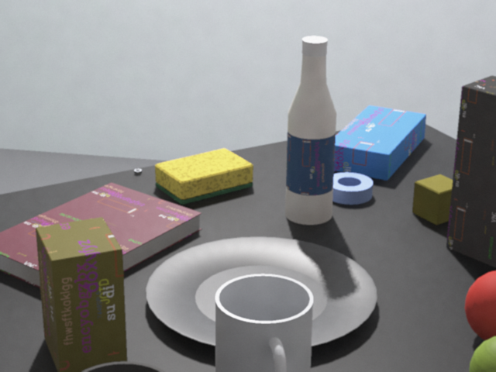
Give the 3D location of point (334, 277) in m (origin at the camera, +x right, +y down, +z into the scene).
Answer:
(0.096, 0.103, 1.152)

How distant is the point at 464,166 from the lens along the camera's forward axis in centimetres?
118.9

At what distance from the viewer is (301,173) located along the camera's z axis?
4.177 feet

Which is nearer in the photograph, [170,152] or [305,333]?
[305,333]

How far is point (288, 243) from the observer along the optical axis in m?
1.219

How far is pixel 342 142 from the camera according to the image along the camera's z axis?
4.770 ft

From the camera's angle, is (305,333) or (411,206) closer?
(305,333)

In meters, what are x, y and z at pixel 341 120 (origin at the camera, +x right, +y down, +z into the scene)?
(0.336, -0.235, 3.711)

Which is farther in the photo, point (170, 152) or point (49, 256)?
point (170, 152)

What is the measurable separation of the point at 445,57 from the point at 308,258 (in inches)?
98.40

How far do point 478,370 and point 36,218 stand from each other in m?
0.583

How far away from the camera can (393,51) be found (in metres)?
3.579

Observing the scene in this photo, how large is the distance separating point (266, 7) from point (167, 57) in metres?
0.415

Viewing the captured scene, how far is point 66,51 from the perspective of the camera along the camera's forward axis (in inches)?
148.96

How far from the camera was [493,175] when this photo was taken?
1.163 meters

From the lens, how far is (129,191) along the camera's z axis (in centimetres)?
133.0

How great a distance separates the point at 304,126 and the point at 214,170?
17.6cm
